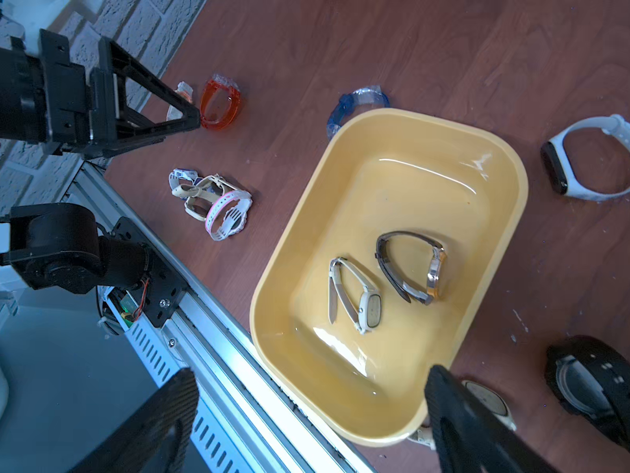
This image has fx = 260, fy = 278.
which is deeper the spot at column 21, row 414 or the storage box at column 511, row 213
=> the spot at column 21, row 414
Depth order question: does the spot at column 166, row 152 come after the spot at column 312, row 373 going away from the camera?
=> yes
Note to self: check how much farther the spot at column 61, row 403 is from the camera than the spot at column 466, row 225.
=> 13.6 cm
is the camera less than 16 cm away from the spot at column 543, row 409
=> no
Give me the direct distance from the spot at column 312, row 373 to the storage box at column 511, row 213.
=> 21.4 cm
